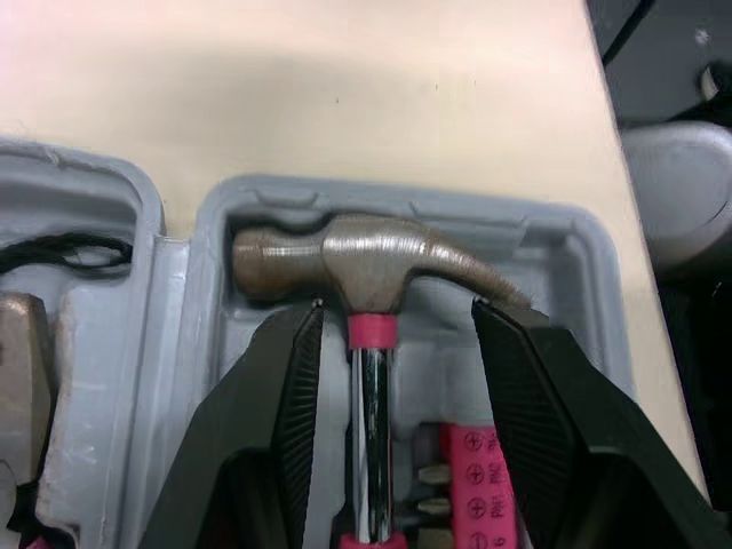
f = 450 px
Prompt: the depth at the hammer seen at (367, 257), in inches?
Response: Roughly 4.4 inches from the viewpoint.

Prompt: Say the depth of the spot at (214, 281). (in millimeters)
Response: I'd say 110 millimeters.

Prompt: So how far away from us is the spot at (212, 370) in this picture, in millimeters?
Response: That's 105 millimeters.

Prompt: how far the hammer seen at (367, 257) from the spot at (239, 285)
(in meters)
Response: Around 0.033 meters, point to point.

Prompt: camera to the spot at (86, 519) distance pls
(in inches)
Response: Estimated at 3.7 inches.

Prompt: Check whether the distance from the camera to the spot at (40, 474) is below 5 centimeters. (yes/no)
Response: no

